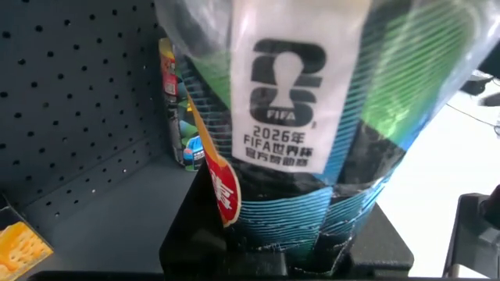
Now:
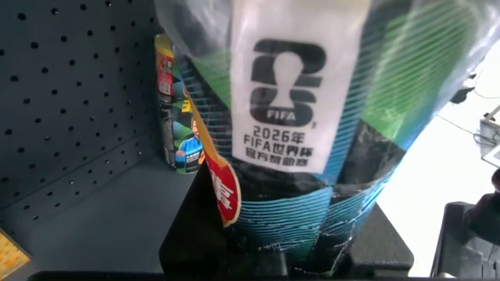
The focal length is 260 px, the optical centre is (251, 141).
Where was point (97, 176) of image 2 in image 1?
[111, 174]
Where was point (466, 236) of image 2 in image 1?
[480, 227]
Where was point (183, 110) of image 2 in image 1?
[188, 109]
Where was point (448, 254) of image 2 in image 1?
[462, 245]
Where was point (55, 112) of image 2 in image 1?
[70, 115]
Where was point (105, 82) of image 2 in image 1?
[115, 85]
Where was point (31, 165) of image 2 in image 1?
[51, 165]
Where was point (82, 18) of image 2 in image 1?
[91, 27]
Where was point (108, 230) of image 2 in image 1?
[123, 225]
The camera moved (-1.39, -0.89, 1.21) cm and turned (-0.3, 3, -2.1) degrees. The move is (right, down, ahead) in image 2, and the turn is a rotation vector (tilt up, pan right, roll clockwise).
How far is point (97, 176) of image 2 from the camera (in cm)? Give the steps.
In image 1: (111, 174)
Lens distortion: small
With the camera's turn undone = (111, 174) rotated by (0.3, -3, 2.1) degrees = (92, 168)
Disparity in y = 168 - 176 = -8 px, too small to triangulate
Depth ≈ 34.9 cm
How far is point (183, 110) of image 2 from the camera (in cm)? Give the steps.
In image 1: (188, 109)
Lens distortion: small
With the camera's turn undone = (188, 109) rotated by (0.3, -3, 2.1) degrees = (175, 105)
Disparity in x = 175 - 183 = -8 px, too small to triangulate
Depth ≈ 33.4 cm
